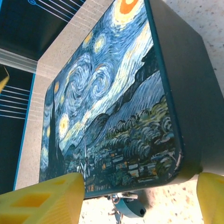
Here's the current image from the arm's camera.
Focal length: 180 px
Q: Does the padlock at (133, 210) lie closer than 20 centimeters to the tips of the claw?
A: Yes
